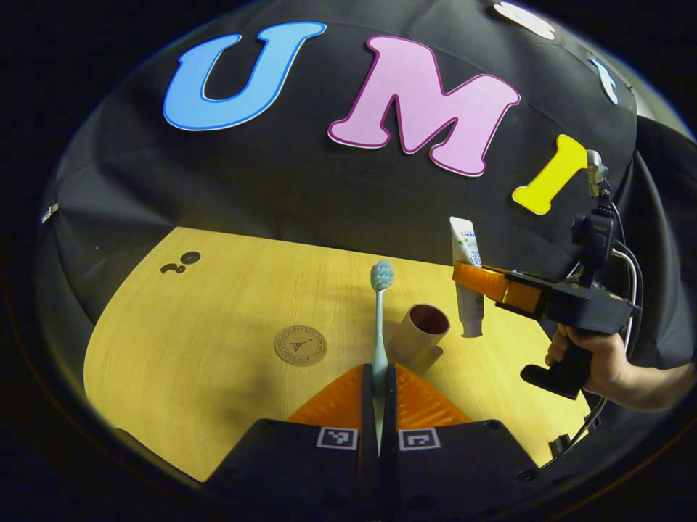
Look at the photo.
(1) Which is further off, the spot at pixel column 221, row 124 or the spot at pixel column 261, row 192?
Solution: the spot at pixel column 261, row 192
(2) Guess how far the spot at pixel column 415, row 434 is from the lens. (Unit: m) Roughly is fine.
Solution: 0.06 meters
(3) Compute the depth of the spot at pixel column 438, row 122 in camera coordinates. (Unit: m) Roughly is fine.
Solution: 0.36 meters
(4) Compute the norm of the vector from the spot at pixel column 415, row 434 to the spot at pixel column 221, row 124. (Unit: m) Roughly is fine.
Solution: 0.53 meters
(5) Along the viewing direction, how far away is the spot at pixel column 524, row 157? (Unit: m) Roughly is fine.
Solution: 0.39 meters
(6) Can you tell how far the spot at pixel column 237, row 279 is from the camera? (Unit: m) Roughly is fine.
Solution: 0.47 meters
(7) I'd like the distance from the camera to the spot at pixel column 311, row 309. (Unit: m) Roughly is fine.
Solution: 0.44 meters
(8) What is the distance between the spot at pixel column 261, row 192 and the spot at pixel column 524, row 157, measured point to point? (Unit: m) Roughly is fine.
Solution: 0.62 meters
